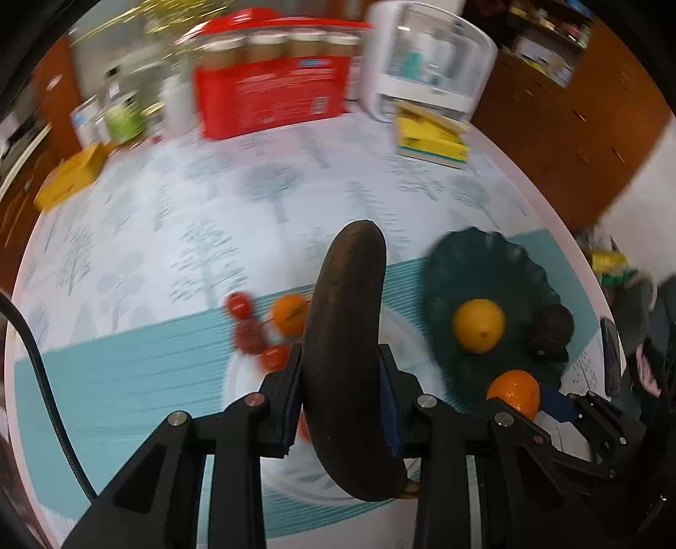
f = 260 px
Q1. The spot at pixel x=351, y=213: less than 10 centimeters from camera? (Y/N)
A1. N

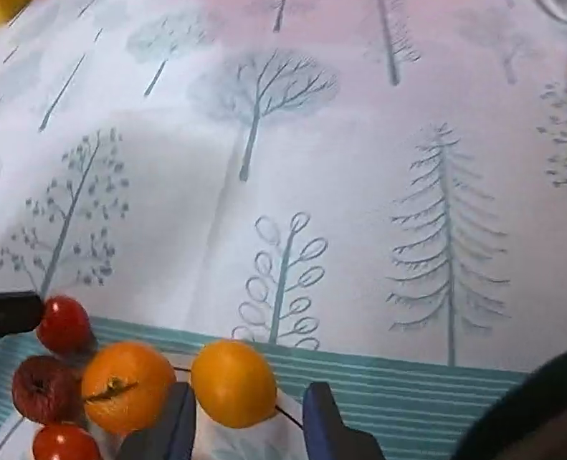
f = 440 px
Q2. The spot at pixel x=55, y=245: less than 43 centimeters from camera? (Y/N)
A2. Y

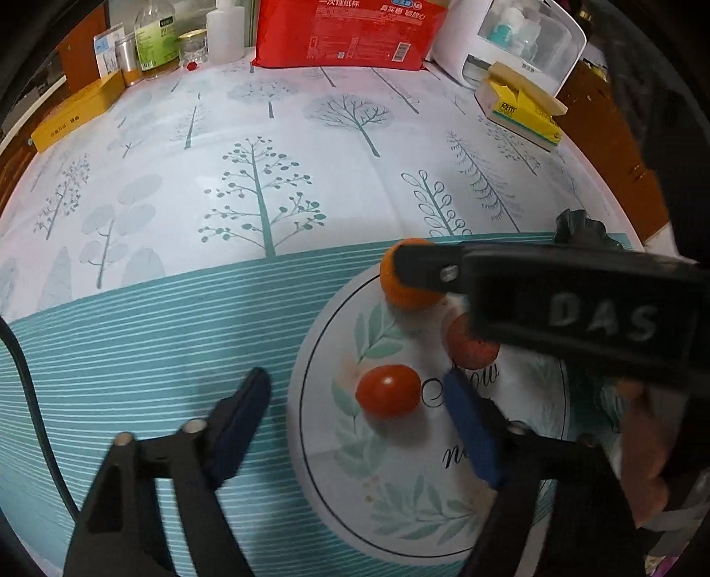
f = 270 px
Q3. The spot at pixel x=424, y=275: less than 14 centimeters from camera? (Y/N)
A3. Y

